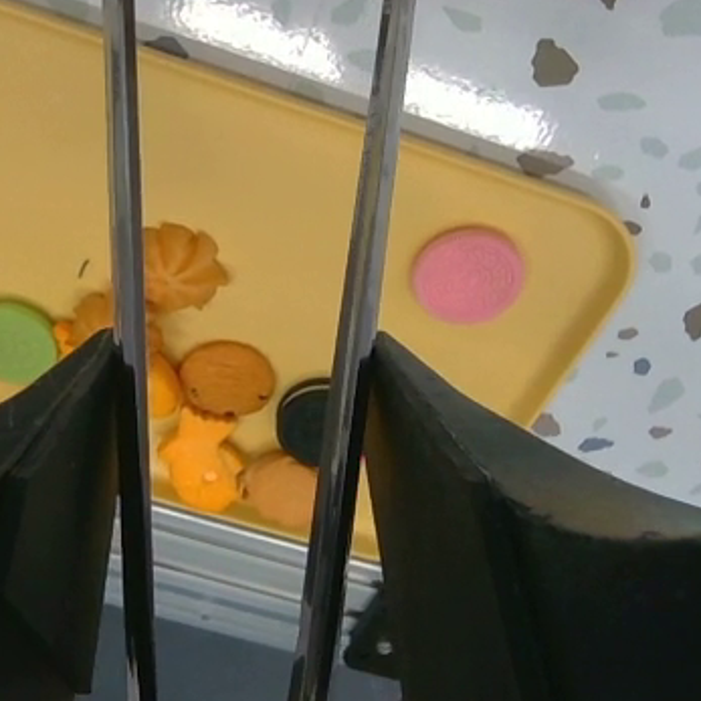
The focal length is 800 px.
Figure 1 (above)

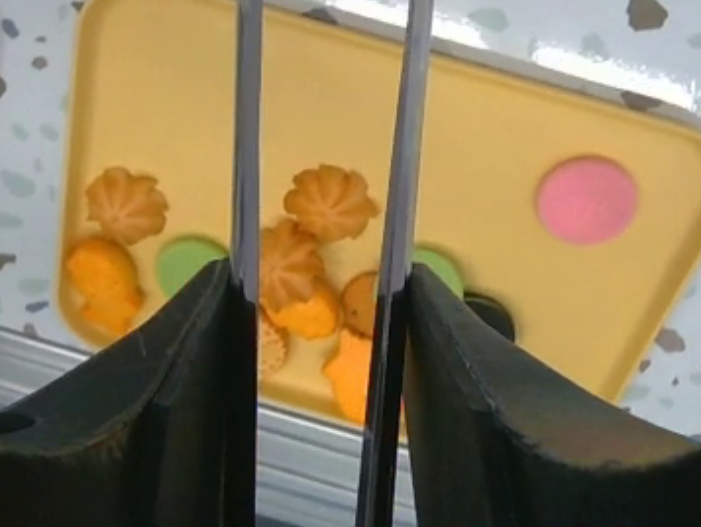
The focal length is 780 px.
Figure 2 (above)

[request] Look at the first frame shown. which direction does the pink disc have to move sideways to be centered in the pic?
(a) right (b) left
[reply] (b) left
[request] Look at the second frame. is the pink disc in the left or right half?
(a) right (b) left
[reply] (a) right
